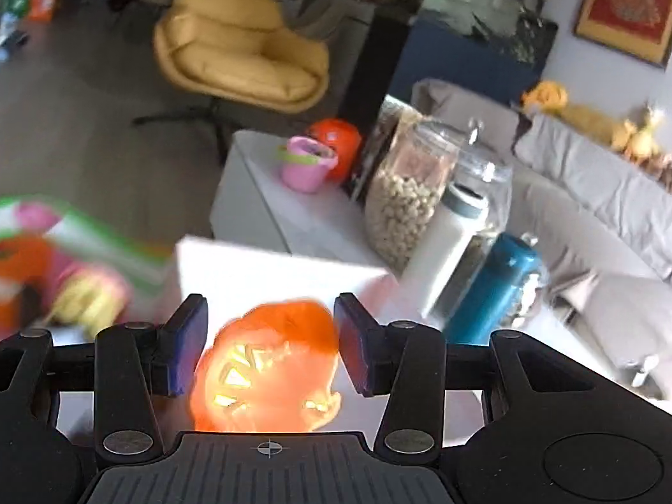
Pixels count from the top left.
Q1. Looking at the picture, what's the actual width of the pink bucket near (x=306, y=160)? Give it in cm. Number only.
A1. 11.1

Q2. How far does the pink bucket near (x=306, y=160) lie from the point of view of this shot? Give it in cm. Number only.
A2. 100.1

Q3. What depth does the camera see the white bottle near (x=459, y=214) at? Give it in cm. Number only.
A3. 62.2

Q4. From the camera, how far is the orange plastic toy near (x=264, y=376)? Give it in cm. Number only.
A4. 11.8

